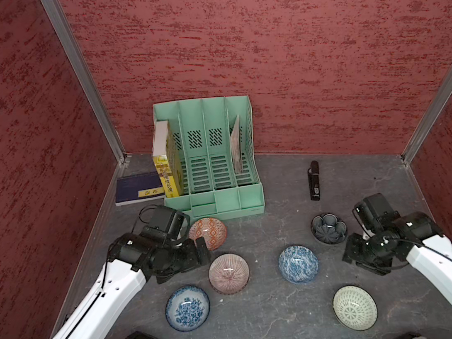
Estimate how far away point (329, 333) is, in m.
0.813
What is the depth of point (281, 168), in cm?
120.6
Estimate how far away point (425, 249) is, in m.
0.500
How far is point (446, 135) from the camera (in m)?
1.042
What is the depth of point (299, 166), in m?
1.203
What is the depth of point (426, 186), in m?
1.158
